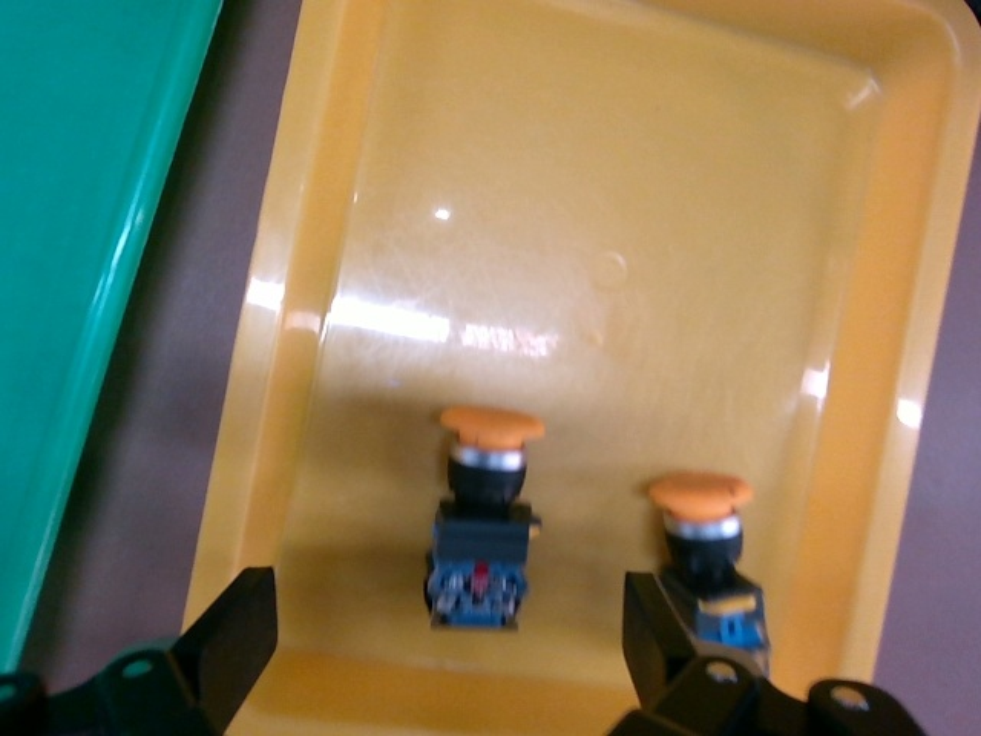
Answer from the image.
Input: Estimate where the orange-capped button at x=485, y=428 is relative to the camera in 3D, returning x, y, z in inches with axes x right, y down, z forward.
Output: [-0.1, 0.8, 8.5]
